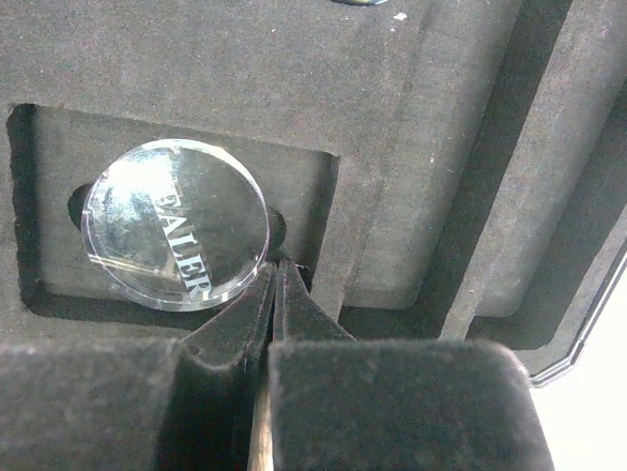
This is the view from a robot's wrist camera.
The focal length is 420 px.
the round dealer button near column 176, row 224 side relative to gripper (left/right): left
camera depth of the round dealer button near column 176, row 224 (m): 0.129
